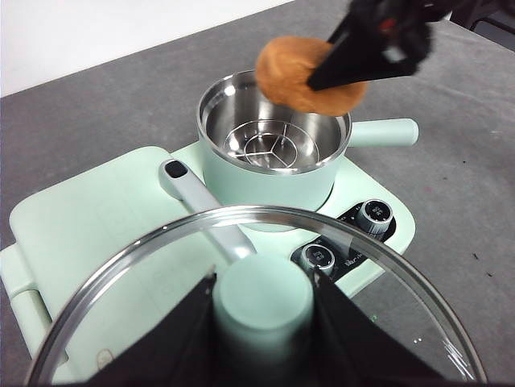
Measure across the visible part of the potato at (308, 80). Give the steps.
Physical span ≈ 6.1 cm
Endpoints: (299, 110), (322, 40)
Span in the image = √((322 − 299)² + (110 − 40)²) = 74 px
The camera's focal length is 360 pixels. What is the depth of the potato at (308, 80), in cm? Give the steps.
Depth = focal length × physical span ÷ span in the image = 360 × 6.1 ÷ 74 = 29.7 cm
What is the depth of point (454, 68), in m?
0.709
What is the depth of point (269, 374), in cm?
9.5
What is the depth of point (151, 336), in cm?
8.1
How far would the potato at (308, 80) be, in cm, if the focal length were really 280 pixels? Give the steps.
Depth = focal length × physical span ÷ span in the image = 280 × 6.1 ÷ 74 = 23.1 cm
